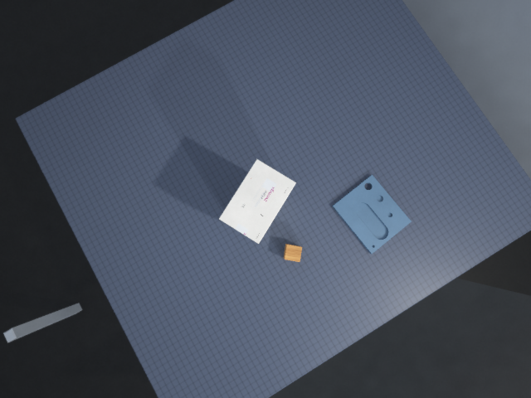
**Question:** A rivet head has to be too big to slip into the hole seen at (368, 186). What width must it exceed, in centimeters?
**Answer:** ~1.8 centimetres

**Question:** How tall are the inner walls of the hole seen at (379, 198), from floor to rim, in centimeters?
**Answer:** ~0.5 centimetres

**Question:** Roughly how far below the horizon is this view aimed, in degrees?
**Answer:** ~83°

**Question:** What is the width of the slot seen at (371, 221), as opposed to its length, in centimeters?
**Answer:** ~3.6 centimetres

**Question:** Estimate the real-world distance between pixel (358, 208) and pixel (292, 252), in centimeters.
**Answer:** ~19.0 centimetres

